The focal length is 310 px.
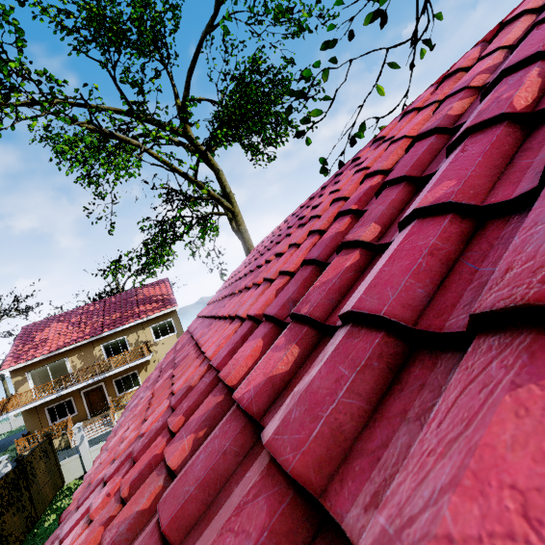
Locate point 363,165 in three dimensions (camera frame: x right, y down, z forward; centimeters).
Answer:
(90, -108, 310)

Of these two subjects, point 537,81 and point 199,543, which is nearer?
point 199,543

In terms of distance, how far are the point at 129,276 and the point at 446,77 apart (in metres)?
55.8

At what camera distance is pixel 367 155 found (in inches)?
147

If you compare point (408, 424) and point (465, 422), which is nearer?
point (465, 422)

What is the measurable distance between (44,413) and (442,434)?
30.8 meters

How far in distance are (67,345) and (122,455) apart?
2571cm

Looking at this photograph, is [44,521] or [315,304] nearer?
[315,304]

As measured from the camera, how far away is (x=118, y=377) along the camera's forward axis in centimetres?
2508

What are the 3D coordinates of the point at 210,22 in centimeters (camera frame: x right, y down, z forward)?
(-443, -1771, 2088)

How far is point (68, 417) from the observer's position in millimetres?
22074

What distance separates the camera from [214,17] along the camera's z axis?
2075cm

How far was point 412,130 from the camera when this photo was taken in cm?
250

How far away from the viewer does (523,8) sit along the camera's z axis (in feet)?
7.58

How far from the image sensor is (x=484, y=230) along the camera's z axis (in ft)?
3.19

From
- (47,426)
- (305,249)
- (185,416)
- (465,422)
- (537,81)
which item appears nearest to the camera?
(465,422)

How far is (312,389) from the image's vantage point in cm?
94

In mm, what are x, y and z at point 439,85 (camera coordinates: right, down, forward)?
(1611, -1821, 2995)

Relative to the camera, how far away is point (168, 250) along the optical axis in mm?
24539

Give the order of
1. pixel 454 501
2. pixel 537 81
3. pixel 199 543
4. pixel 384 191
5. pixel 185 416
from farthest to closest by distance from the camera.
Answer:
pixel 185 416
pixel 384 191
pixel 537 81
pixel 199 543
pixel 454 501

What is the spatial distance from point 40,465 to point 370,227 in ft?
59.9

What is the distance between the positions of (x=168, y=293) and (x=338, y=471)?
29829 millimetres

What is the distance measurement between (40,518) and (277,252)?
16086mm
